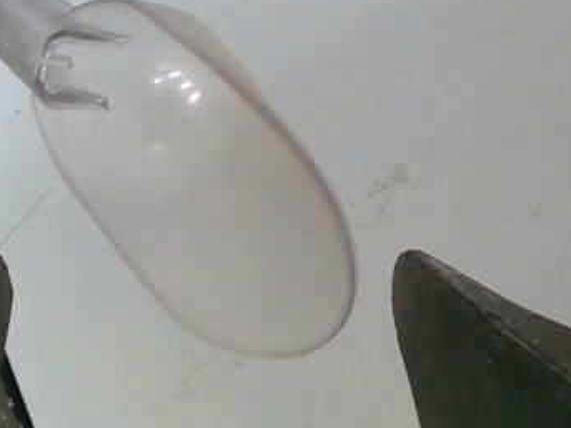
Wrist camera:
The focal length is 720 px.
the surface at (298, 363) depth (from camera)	406 mm
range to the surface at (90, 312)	433 mm
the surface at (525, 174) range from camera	383 mm
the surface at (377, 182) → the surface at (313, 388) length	119 mm
